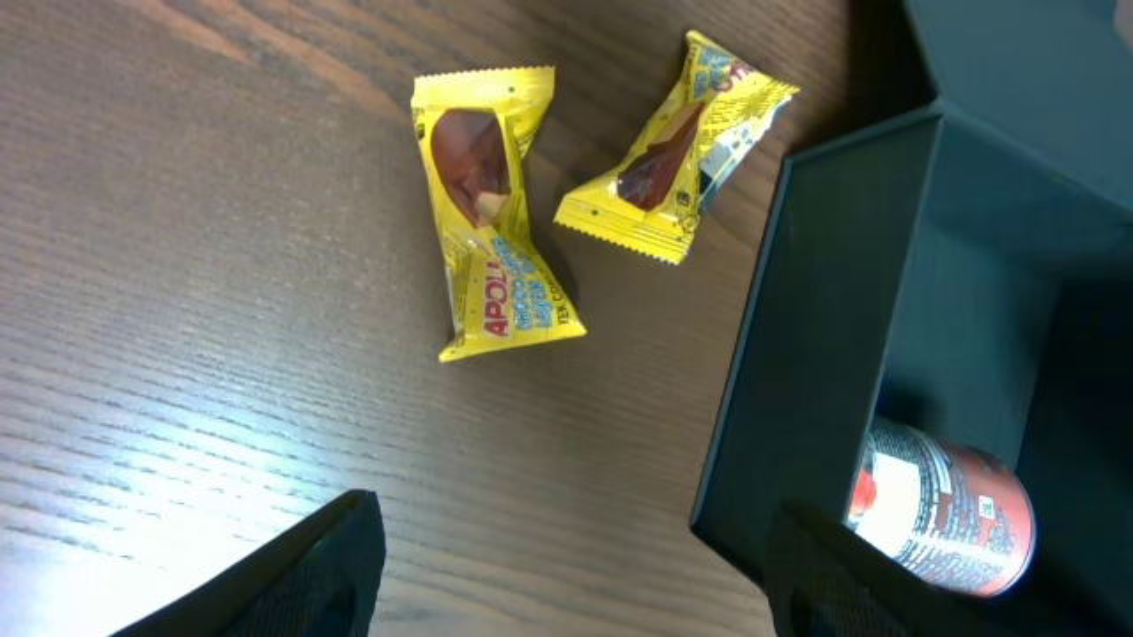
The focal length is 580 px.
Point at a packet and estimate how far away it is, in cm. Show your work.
Pixel: (639, 206)
Edge pixels: (615, 242), (737, 60)
Span in pixels = √((737 - 615)² + (242 - 60)²) = 219 px
True span ≈ 8.7 cm
Distance = focal length × true span / span in pixels = 580 × 8.7 / 219 = 23.0 cm
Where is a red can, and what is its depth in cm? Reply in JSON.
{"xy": [942, 514], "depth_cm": 21.6}
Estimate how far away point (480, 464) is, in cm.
23.3
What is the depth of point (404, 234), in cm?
22.2
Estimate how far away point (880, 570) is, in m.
0.067
